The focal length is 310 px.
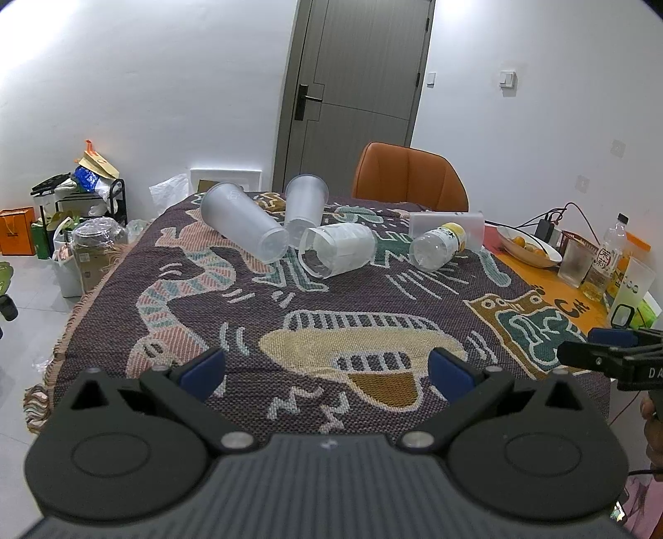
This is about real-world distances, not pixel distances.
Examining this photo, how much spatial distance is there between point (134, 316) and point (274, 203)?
43.6 cm

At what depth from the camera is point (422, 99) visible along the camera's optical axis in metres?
1.783

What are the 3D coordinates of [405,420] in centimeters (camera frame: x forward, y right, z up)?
(24.1, 6.7, -12.6)

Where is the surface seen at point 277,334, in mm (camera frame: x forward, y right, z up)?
(307, -51, -59)

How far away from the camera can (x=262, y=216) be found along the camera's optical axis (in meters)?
0.428

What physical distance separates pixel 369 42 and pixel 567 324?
6.494 ft

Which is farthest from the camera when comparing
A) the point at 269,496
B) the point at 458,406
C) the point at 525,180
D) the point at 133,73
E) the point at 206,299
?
the point at 133,73

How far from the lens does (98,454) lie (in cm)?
4.2

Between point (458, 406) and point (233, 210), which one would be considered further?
point (233, 210)

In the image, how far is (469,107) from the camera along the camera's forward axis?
1339 mm

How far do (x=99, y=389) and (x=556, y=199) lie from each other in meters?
1.288

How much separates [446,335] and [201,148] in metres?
1.854

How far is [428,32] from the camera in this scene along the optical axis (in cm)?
155.0

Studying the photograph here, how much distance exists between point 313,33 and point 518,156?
1.394 meters

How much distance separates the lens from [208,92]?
4.990 feet

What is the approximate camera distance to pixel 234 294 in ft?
1.171

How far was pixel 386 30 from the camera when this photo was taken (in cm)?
152.4

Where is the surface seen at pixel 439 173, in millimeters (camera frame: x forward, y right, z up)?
(1095, 433, 398)

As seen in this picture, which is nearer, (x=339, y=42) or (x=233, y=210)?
(x=233, y=210)

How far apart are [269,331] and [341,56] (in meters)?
1.925

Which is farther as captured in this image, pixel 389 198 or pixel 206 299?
pixel 389 198

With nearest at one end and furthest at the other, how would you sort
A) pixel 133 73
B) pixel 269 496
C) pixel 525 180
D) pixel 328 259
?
pixel 269 496 → pixel 328 259 → pixel 525 180 → pixel 133 73

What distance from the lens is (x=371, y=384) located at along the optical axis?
274 millimetres
